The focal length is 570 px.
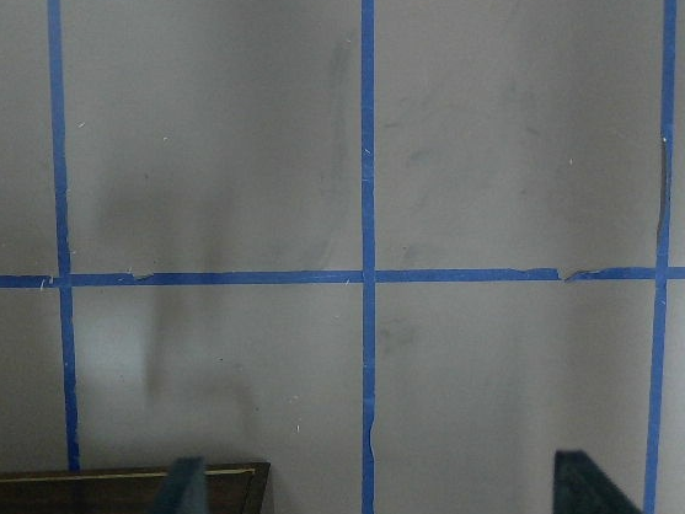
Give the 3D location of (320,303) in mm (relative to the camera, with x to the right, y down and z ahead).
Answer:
(-18, 37, 462)

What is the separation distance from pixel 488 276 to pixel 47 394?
0.373 metres

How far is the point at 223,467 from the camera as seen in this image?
0.466 m

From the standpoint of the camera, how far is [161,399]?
0.465 metres

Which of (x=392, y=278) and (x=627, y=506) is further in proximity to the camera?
(x=392, y=278)

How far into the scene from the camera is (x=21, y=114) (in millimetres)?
440

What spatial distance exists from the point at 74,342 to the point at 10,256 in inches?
3.35

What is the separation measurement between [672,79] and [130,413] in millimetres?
510

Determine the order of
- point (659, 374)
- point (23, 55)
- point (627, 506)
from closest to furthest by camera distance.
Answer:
point (627, 506) < point (23, 55) < point (659, 374)

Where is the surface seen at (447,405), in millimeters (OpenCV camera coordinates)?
(86, 122, 473)

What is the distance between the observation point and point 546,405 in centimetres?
47.5

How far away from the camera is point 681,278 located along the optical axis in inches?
18.43

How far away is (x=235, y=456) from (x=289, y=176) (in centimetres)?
23.5

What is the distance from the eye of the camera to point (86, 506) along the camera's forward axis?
16.71 inches

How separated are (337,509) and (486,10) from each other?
0.421 metres

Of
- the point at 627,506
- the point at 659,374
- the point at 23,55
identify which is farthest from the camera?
the point at 659,374

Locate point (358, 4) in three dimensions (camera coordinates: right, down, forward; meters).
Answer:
(0.012, -0.194, 0.440)

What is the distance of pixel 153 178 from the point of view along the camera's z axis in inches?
17.64

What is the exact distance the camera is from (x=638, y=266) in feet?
1.530

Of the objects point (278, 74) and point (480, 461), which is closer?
point (278, 74)

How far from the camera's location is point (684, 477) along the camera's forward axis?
0.485 m

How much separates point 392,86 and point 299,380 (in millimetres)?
247
